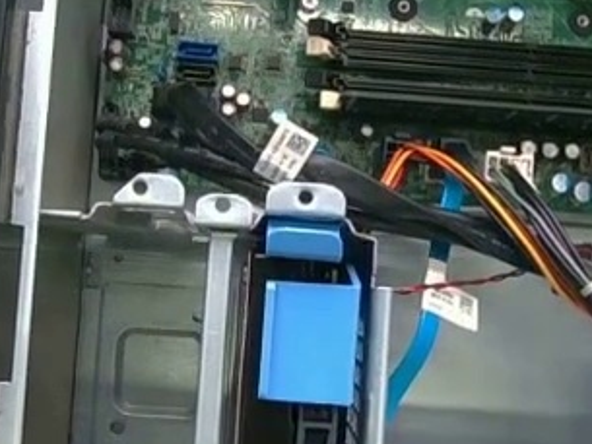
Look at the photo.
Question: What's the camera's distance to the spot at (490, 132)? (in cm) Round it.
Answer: Around 31cm

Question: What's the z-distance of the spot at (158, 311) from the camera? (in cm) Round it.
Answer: Around 32cm

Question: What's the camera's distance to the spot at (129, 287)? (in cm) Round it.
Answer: Around 32cm

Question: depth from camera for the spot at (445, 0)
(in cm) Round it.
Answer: Around 32cm

